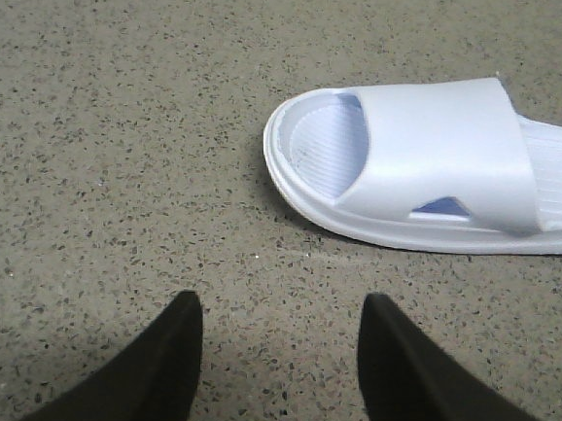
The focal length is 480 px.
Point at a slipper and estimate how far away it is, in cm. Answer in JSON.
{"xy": [426, 167], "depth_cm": 22.7}
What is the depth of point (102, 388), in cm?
7.2
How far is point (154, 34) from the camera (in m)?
0.30
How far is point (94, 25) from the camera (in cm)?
29.8
